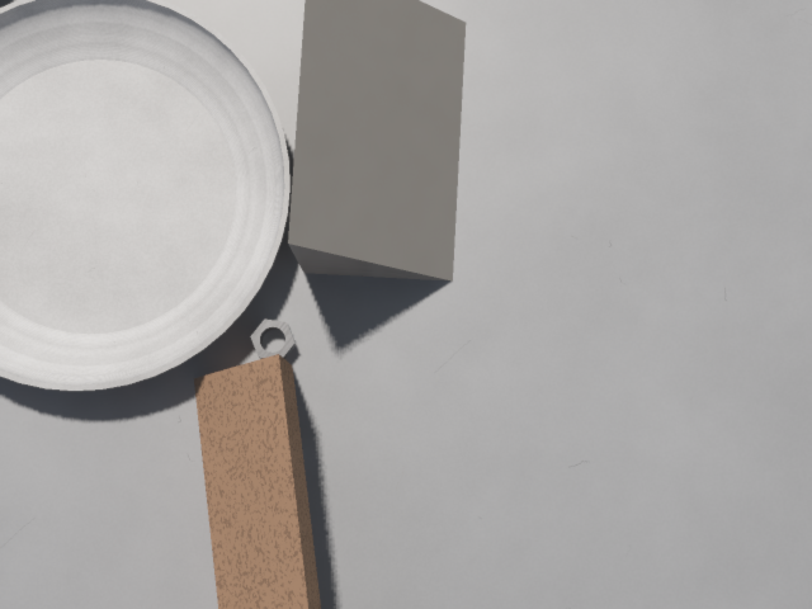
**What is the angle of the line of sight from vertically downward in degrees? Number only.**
8

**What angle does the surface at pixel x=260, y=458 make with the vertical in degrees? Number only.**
37

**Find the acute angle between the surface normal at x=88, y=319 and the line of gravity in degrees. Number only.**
0

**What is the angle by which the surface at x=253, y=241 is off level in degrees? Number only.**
32

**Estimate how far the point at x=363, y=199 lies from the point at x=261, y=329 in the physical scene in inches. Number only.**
2.3

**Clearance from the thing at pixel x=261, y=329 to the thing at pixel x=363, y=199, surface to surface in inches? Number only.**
0.7

